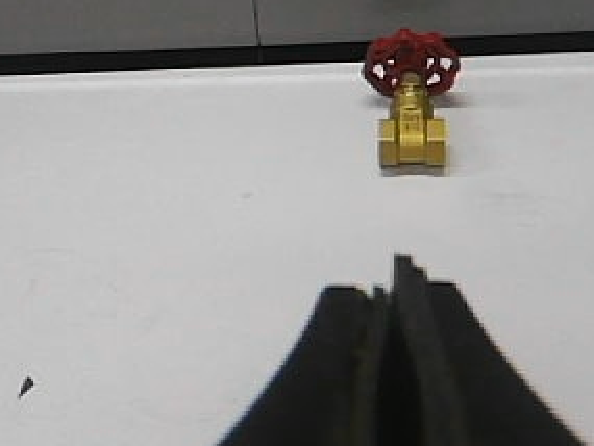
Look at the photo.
Operator: How much distance lies between the point at [11, 163] and the point at [90, 336], point to point (centimeters)? Return JSON.
Robot: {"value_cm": 13.7}
Operator: Range to the point at [447, 157] (centimeters)? Return JSON.
Robot: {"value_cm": 52.4}
Operator: The point at [167, 249] is further than the point at [580, 415] by how much (centimeters)? Return JSON.
Robot: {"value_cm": 9.0}
Operator: Distance of the point at [209, 261] from the lens (centimeters)? Return JSON.
Robot: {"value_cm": 48.3}
Operator: How far does the camera sit from the point at [90, 336] (centimeters)? Return JSON.
Robot: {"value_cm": 45.5}
Operator: Depth estimate for the point at [11, 163], please. (in centimeters) Return JSON.
Robot: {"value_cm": 55.0}
